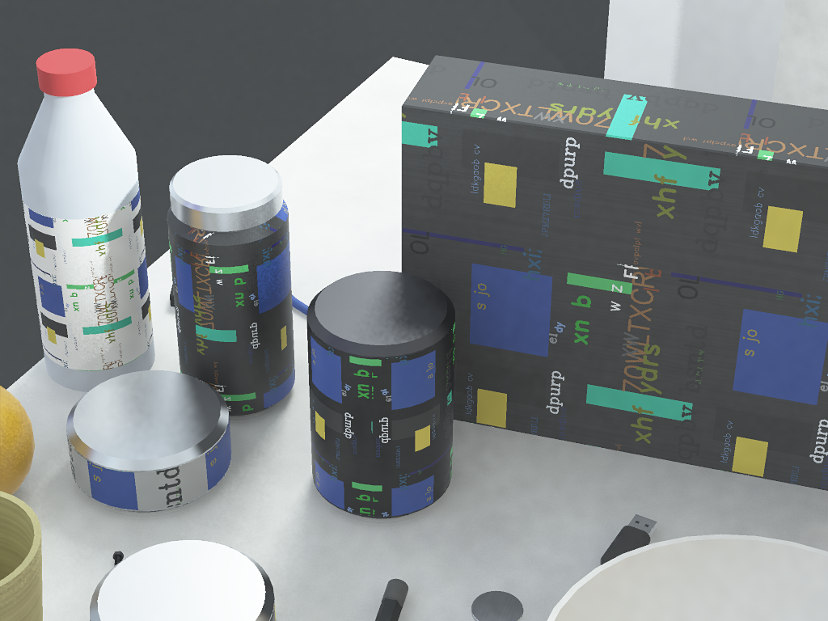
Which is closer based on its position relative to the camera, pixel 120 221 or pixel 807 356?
pixel 807 356

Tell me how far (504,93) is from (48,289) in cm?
27.6

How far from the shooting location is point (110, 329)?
3.207 ft

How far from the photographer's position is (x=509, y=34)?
114.57 inches

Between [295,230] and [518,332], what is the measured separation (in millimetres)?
257

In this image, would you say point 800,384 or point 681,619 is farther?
point 800,384

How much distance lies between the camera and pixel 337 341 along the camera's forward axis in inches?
33.59

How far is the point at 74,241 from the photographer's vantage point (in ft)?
3.088

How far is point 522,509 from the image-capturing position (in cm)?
91.7

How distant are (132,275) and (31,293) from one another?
1341mm

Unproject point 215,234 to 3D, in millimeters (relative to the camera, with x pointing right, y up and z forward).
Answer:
(-103, 40, 912)

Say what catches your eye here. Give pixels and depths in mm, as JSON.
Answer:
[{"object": "can", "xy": [381, 393], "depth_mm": 859}, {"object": "jar", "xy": [233, 280], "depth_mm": 923}]

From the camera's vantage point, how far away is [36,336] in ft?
7.180

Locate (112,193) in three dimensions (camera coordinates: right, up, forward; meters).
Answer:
(-0.160, 0.062, 0.935)

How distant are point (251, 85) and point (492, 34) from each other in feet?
1.401

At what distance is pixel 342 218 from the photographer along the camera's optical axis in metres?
1.156

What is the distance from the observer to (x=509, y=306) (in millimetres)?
925

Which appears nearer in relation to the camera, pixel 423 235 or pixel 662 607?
pixel 662 607
